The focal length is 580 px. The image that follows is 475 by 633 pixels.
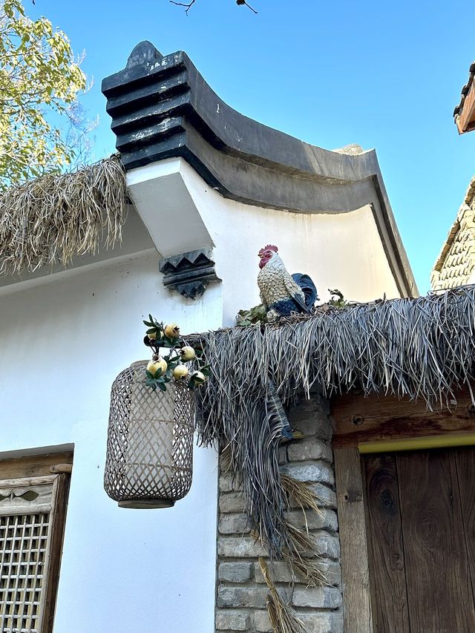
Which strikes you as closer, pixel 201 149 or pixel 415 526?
pixel 415 526

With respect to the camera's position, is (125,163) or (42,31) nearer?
(125,163)

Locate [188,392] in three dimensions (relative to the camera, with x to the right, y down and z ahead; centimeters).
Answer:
(-18, 27, 209)

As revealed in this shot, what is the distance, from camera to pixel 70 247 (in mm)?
2756

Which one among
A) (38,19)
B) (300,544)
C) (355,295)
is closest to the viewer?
(300,544)

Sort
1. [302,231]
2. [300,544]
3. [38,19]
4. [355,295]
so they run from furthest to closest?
[38,19], [355,295], [302,231], [300,544]

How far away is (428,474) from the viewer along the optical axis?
2297 mm

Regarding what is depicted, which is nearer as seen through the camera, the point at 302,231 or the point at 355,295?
the point at 302,231

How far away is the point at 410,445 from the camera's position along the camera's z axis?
90.5 inches

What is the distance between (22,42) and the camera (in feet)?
16.4

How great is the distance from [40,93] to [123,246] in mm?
3281

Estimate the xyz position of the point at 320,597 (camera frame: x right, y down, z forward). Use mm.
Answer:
(291, 988, 2027)

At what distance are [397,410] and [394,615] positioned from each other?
2.50 feet

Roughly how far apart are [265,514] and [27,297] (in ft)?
6.70

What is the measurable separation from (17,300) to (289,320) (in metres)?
1.95

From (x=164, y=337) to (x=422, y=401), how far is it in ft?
3.41

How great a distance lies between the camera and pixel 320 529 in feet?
6.97

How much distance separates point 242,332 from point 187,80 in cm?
122

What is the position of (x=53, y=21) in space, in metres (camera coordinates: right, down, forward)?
(-1.76, -2.82, 5.52)

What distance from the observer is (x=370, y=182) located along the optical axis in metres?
4.55

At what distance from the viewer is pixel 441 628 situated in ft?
6.91

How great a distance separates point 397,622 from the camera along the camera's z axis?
216 cm

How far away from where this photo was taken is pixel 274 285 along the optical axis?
244cm
